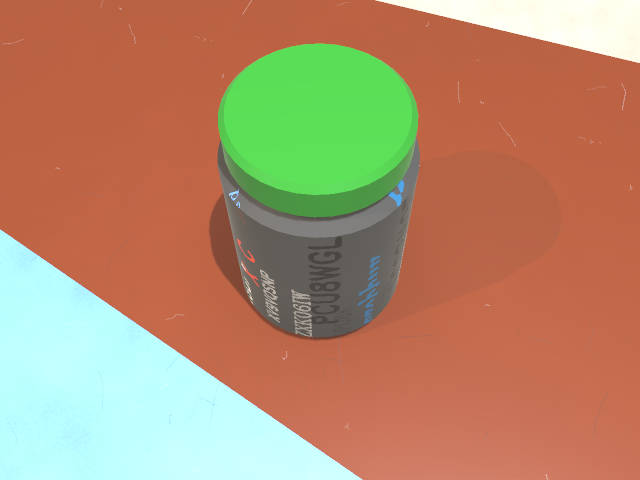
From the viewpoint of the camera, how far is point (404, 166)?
0.646ft

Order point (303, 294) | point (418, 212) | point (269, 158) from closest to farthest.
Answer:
point (269, 158) < point (303, 294) < point (418, 212)

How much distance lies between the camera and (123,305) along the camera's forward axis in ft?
0.902

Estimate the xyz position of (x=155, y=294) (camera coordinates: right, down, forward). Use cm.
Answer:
(-6.8, 2.2, 27.8)

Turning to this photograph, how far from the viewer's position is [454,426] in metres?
0.248

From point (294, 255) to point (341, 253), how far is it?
1.5cm

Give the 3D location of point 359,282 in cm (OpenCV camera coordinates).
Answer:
(1.3, 1.4, 22.9)

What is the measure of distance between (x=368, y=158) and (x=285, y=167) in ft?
0.077

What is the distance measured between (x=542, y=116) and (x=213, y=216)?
16.5 centimetres

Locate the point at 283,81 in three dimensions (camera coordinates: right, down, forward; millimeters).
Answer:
(-11, -48, 205)

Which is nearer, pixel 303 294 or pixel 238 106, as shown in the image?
pixel 238 106

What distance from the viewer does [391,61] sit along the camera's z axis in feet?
1.141

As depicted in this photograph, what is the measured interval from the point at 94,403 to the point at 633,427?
200 millimetres

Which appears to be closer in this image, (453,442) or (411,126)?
(411,126)

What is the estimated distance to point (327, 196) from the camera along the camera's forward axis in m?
0.186

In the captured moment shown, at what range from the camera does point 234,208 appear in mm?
210

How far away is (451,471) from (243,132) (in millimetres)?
140

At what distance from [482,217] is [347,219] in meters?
0.116

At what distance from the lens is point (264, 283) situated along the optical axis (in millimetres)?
237

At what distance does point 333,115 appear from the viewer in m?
0.198

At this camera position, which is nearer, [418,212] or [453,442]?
[453,442]

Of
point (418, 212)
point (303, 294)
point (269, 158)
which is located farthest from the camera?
point (418, 212)

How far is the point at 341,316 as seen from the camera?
247 mm
